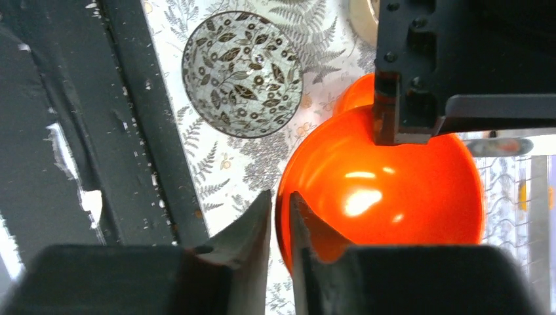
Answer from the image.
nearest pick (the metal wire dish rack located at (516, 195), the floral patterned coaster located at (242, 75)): The floral patterned coaster
